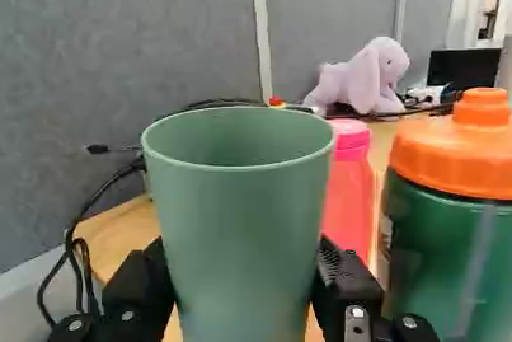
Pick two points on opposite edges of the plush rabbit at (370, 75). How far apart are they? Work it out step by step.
Physical span ≈ 21.9 cm
Opposite edges: (318, 75), (403, 75)
Apparent span = 403 - 318 = 85 px
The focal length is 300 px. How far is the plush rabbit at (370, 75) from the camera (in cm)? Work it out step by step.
Depth = focal length × physical span / apparent span = 300 × 21.9 / 85 = 77.3 cm
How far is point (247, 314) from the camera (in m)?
0.124
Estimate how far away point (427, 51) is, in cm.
155.2
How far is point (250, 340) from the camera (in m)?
0.131
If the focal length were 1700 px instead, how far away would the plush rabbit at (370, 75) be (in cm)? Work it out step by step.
Depth = focal length × physical span / apparent span = 1700 × 21.9 / 85 = 438.0 cm
